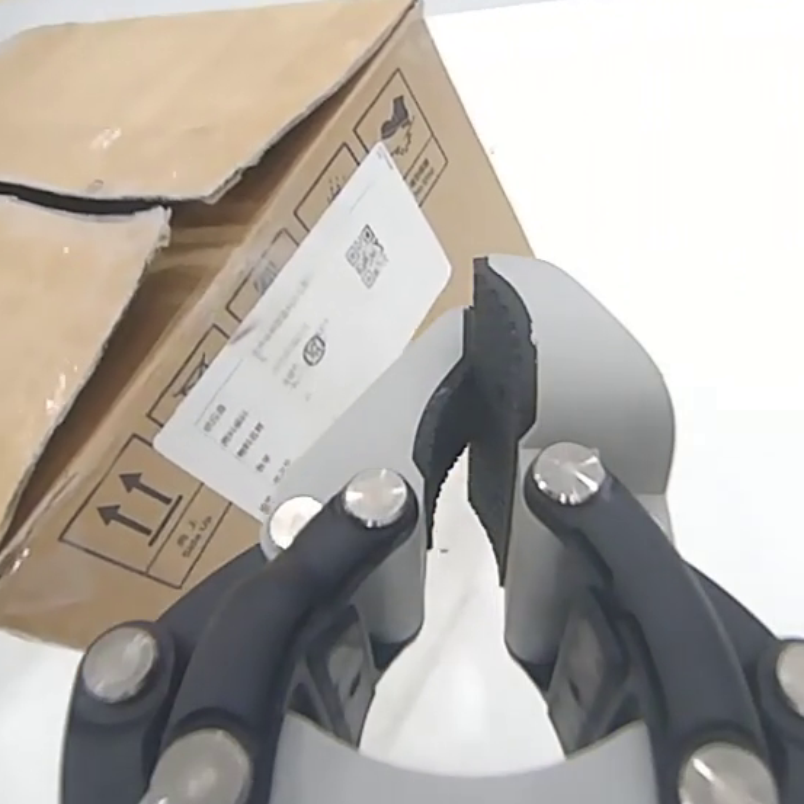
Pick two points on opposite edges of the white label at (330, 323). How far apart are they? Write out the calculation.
Real size ≈ 12.6 cm
Opposite edges: (211, 485), (418, 205)
Size in the image = √((418 - 211)² + (485 - 205)²) = 348 px
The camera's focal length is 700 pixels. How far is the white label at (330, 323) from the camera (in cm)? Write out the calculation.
Depth = focal length · real size / size in the image = 700 · 12.6 / 348 = 25.3 cm
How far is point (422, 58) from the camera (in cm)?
26.3
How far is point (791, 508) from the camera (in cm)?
26.1
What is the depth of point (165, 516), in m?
0.210
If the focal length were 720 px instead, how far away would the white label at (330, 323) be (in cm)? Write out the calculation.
Depth = focal length · real size / size in the image = 720 · 12.6 / 348 = 26.1 cm
